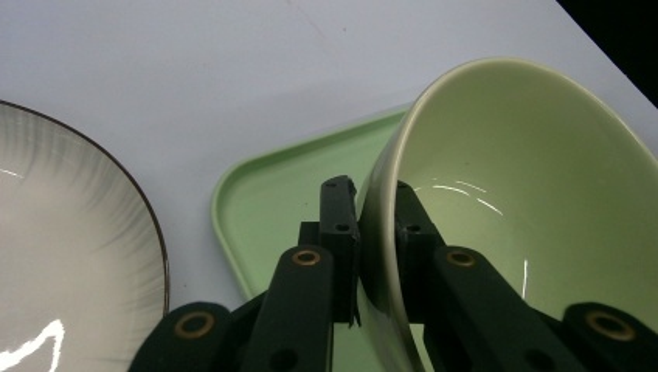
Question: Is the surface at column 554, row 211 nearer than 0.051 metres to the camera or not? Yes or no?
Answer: No.

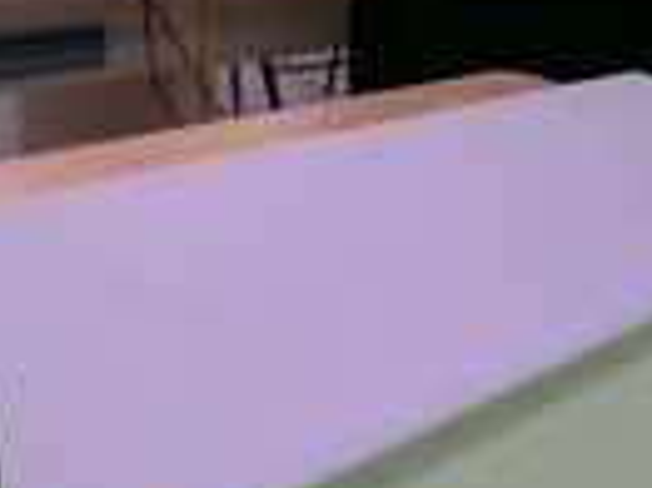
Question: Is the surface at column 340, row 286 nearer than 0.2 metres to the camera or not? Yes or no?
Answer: No.

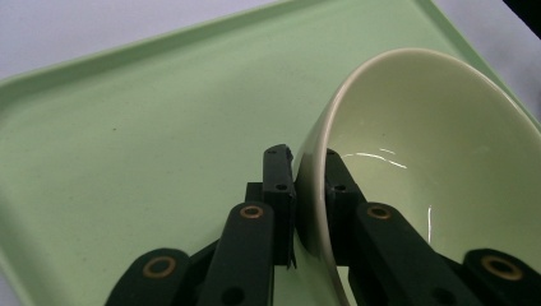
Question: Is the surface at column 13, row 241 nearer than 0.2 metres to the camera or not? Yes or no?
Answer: Yes.

